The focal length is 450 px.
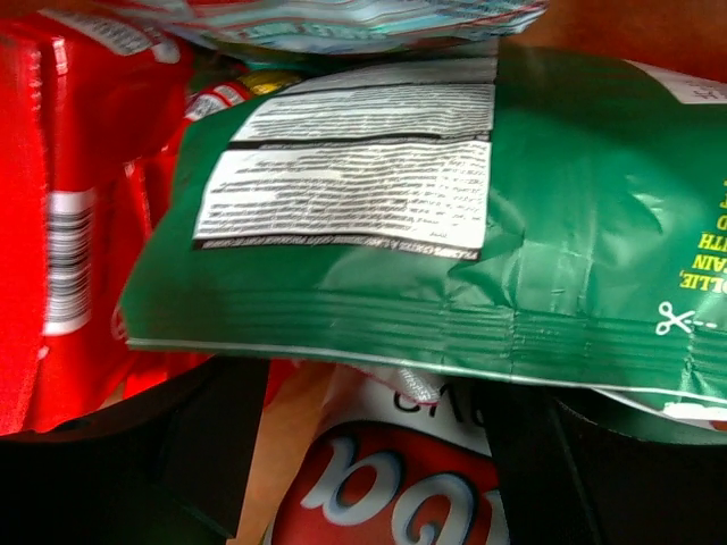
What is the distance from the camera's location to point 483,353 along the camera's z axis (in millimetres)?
77

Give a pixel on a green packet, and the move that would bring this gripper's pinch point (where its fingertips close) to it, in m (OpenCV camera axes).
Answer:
(454, 261), offset (0.015, -0.021, -0.073)

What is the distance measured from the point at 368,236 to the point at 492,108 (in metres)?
0.039

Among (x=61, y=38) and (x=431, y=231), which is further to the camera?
(x=61, y=38)

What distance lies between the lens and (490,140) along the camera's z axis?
0.281 feet

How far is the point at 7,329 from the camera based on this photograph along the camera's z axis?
12.5cm

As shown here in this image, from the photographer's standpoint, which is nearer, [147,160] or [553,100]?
[553,100]

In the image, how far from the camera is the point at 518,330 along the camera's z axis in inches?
3.01

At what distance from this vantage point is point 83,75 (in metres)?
0.105

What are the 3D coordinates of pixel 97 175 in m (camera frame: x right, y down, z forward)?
(-0.076, -0.029, 0.121)

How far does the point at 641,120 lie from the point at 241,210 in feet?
0.261

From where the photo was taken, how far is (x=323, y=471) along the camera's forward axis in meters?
0.126

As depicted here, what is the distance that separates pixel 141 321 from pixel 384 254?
0.049m

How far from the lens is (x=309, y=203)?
0.280 ft

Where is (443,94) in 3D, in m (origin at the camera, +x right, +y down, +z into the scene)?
(0.015, -0.040, 0.096)

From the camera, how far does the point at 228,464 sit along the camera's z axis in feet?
0.352

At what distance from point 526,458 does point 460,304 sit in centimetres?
4.4

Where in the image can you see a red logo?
(398, 489)
